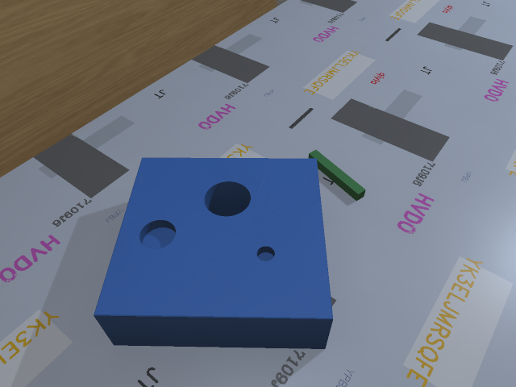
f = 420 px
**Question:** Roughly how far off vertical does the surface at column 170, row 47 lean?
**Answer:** 0 deg.

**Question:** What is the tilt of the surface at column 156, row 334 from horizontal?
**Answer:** 90 deg.

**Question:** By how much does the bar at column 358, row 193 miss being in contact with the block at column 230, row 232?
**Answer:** 2.6 cm.

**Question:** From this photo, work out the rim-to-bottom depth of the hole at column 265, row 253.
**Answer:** 0.7 cm.

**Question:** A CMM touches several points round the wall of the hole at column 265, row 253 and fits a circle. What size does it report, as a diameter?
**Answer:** 1.2 cm.

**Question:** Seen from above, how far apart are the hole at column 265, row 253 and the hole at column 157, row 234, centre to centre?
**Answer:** 7.4 cm.

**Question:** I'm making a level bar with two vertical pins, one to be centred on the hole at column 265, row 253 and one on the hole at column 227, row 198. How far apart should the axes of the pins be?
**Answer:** 5.5 cm.

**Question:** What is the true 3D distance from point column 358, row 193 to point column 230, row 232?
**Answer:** 12.6 cm.

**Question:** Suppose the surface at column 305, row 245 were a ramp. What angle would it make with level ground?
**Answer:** 0 deg.

